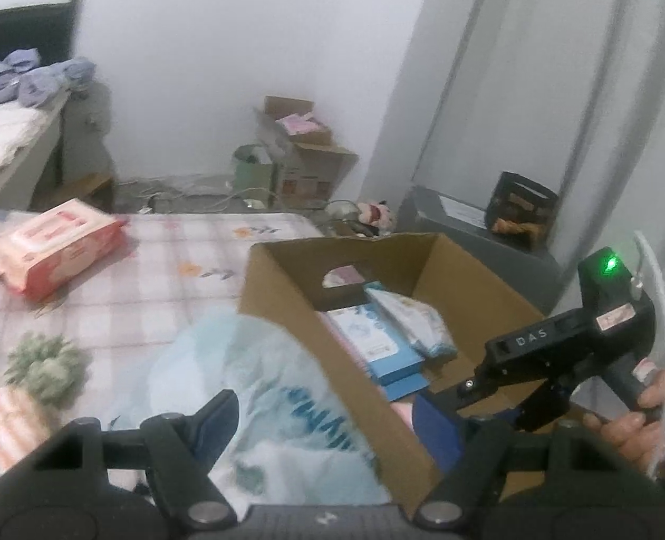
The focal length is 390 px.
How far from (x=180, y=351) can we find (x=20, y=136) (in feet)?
2.902

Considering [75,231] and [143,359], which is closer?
[143,359]

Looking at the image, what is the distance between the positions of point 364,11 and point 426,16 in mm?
367

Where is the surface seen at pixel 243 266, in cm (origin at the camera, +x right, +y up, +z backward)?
(-12.2, 0.6, -53.4)

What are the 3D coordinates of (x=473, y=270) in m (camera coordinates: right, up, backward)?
(0.183, 0.002, -0.488)

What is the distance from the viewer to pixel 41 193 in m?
1.155

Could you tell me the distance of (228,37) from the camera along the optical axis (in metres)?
1.576

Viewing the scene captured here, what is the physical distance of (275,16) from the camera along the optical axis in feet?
5.271

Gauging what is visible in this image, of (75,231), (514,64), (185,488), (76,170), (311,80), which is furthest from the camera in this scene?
(311,80)

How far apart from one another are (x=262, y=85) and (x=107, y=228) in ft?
5.240

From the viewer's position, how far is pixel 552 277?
1.151 m

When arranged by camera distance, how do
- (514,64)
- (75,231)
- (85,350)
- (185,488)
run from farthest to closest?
1. (514,64)
2. (75,231)
3. (85,350)
4. (185,488)

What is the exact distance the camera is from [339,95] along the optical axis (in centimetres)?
177.9

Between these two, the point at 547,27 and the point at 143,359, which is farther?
the point at 547,27

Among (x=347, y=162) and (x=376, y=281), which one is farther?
(x=347, y=162)

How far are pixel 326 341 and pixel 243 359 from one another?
0.214 ft

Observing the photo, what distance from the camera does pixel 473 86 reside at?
1.476m

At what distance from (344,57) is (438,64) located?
47.6 cm

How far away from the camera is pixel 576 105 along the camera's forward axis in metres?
1.111

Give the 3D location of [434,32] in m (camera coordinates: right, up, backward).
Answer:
(0.422, 1.004, -1.393)

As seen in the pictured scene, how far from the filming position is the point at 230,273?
51.3cm

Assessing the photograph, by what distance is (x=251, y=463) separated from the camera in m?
0.196

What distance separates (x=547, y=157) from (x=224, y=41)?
4.863ft
